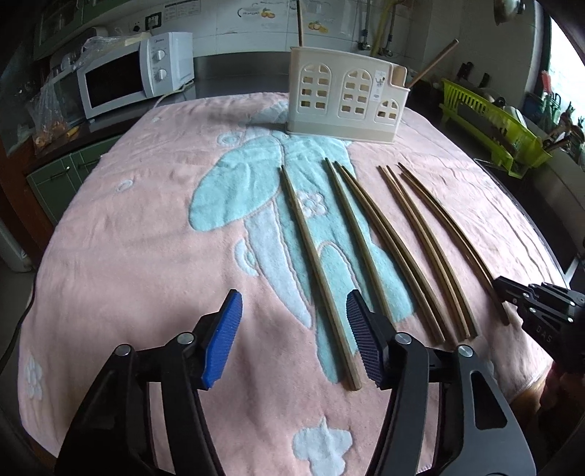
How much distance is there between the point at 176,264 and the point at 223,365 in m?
0.114

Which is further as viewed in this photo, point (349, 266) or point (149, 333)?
point (349, 266)

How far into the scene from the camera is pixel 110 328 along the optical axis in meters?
0.118

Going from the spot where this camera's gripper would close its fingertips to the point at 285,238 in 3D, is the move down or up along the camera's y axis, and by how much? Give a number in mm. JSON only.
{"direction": "up", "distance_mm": 34}

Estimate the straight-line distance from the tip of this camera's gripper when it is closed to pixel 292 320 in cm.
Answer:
2.8

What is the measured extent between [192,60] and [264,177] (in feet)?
2.988

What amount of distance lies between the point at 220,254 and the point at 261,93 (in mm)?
517

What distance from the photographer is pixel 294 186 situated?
0.791ft

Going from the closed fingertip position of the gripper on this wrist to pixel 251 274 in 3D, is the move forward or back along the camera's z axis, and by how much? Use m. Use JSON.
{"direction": "forward", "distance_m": 0.037}

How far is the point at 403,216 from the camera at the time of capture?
225mm

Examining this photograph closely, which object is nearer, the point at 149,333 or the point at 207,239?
the point at 149,333

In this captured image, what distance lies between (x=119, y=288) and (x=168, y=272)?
0.049 metres

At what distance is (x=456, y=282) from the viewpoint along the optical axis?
6.63 inches

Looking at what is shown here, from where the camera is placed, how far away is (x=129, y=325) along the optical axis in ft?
0.406

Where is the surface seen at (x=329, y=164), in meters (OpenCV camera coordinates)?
(0.043, -0.089, 0.267)

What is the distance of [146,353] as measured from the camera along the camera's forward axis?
6.3cm

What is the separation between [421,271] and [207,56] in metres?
1.154

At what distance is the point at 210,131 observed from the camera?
0.325 m

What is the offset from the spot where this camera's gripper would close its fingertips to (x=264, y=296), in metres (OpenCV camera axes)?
(-0.022, 0.008, 0.026)

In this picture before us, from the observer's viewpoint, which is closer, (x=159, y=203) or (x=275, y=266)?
(x=275, y=266)

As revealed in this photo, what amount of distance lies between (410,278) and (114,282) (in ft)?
0.824

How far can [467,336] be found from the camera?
0.135m

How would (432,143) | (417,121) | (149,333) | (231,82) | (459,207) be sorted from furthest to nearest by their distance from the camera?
(231,82) > (417,121) > (432,143) > (459,207) > (149,333)

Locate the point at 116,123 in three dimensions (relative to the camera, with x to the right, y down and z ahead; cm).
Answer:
(-55.3, -35.0, 46.4)

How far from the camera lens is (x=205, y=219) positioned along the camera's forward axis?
0.198m

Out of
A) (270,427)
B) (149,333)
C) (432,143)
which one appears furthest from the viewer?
(432,143)

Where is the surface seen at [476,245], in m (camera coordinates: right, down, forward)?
(0.220, 0.010, 0.208)
